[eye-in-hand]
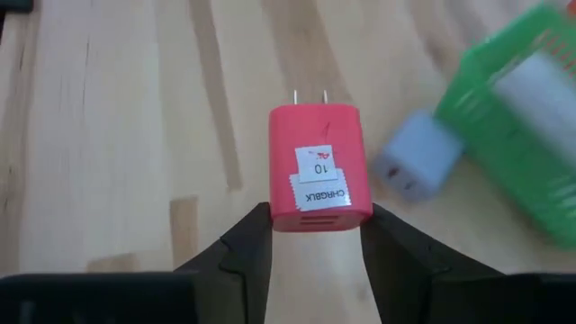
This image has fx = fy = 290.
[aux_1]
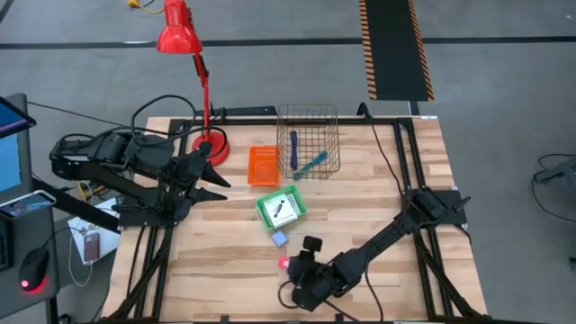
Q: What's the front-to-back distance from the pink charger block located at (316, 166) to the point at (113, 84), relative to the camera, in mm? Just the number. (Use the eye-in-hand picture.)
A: 105
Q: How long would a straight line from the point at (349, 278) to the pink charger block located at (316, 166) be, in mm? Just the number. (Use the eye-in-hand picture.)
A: 104
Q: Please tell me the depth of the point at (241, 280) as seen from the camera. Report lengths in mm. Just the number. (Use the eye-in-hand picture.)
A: 60
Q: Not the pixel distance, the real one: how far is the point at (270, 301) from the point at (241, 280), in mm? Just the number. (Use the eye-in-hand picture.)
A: 109
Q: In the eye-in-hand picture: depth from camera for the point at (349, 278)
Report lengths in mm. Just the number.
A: 168
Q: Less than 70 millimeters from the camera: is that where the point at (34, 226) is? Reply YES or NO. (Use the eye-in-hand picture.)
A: NO
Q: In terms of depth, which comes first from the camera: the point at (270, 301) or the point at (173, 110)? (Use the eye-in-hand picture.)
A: point at (270, 301)
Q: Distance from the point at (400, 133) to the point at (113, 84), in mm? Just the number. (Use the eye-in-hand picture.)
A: 193
